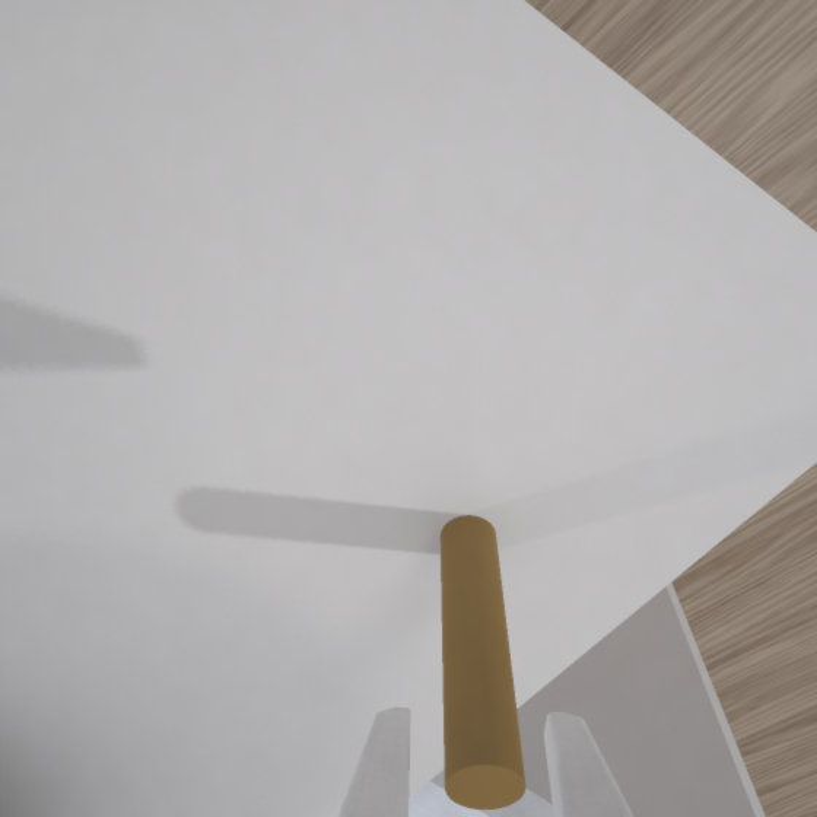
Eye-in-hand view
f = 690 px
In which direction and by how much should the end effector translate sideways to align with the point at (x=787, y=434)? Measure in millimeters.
95 millimeters right
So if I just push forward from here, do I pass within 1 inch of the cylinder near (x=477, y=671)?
no
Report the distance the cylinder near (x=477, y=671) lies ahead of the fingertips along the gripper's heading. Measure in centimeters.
4.0 centimeters
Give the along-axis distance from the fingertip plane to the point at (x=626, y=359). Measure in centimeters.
9.9 centimeters
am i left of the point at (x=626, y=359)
yes
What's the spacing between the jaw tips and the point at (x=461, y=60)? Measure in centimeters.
13.2 centimeters
